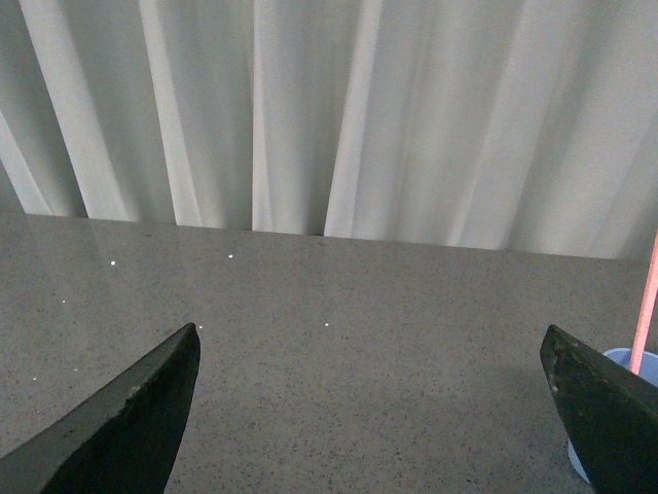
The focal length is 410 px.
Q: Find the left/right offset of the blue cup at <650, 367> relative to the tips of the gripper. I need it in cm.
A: right by 24.9 cm
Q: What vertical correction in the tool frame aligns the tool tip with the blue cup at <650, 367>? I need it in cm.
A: down by 17.3 cm
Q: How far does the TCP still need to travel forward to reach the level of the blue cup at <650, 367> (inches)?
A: 6.2 in
